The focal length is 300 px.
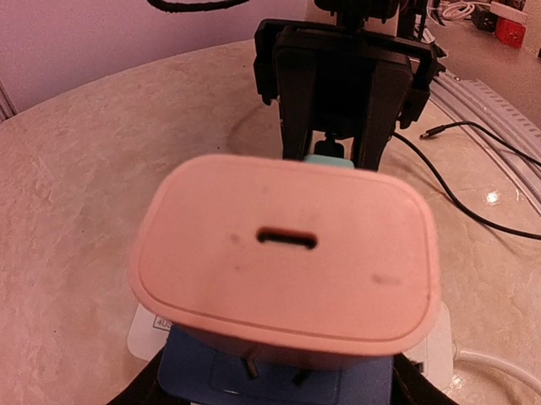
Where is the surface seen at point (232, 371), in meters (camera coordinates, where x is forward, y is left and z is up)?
(0.056, 0.008, -0.036)

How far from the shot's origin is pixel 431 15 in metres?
0.551

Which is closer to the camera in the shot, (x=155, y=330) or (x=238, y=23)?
(x=155, y=330)

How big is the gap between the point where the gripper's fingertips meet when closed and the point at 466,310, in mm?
132

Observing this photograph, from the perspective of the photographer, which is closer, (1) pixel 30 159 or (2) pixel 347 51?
(2) pixel 347 51

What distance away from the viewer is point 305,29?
0.140 m

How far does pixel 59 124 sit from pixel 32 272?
269 millimetres

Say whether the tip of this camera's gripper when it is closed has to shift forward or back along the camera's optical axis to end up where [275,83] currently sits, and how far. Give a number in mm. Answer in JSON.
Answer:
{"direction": "forward", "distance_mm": 69}

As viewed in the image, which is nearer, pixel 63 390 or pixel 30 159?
pixel 63 390

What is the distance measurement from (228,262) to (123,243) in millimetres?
200

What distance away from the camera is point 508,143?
24.8cm

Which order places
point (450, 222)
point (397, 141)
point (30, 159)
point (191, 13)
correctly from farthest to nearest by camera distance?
point (191, 13)
point (30, 159)
point (397, 141)
point (450, 222)

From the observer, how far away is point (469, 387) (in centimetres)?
11.8

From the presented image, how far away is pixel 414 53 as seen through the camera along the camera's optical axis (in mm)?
134

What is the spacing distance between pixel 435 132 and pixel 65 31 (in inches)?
25.55

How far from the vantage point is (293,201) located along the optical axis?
0.134 ft

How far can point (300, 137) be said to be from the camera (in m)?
0.130

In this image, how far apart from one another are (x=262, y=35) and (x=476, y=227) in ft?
0.649

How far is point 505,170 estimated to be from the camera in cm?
22.4

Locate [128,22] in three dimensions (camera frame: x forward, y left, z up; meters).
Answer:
(0.455, 0.275, 0.347)

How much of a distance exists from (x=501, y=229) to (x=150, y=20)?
2.040 ft

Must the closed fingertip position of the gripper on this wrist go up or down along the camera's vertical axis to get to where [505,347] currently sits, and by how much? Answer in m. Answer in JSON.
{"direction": "down", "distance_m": 0.037}

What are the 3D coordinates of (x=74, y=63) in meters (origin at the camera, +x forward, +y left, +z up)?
(0.476, 0.405, 0.288)

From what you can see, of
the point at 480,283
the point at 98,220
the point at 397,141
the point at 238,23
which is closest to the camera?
the point at 480,283

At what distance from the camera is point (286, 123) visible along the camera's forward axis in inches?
5.19

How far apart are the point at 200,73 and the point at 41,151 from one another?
0.250m

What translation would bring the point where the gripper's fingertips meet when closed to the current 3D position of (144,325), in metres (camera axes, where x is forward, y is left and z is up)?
(0.035, 0.063, -0.009)
